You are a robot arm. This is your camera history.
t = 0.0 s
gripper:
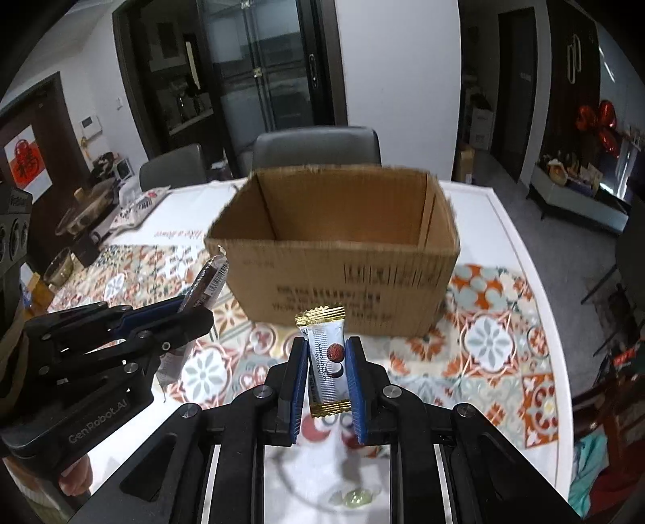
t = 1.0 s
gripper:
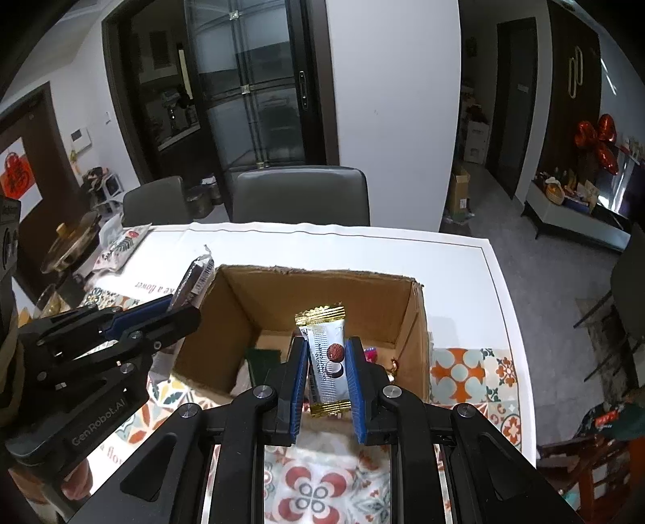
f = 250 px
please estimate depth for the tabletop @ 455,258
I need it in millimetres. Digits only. 477
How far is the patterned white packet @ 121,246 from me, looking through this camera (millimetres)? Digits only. 564
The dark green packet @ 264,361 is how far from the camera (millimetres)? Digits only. 324
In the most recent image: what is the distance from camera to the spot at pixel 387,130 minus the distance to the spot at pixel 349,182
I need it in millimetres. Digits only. 458
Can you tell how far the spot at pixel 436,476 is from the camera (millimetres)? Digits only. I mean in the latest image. 42
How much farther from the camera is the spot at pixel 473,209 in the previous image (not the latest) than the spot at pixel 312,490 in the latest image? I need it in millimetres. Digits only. 238
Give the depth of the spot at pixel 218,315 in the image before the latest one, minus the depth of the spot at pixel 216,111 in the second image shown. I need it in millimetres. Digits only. -803
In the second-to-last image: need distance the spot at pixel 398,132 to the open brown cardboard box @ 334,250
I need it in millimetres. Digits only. 1247
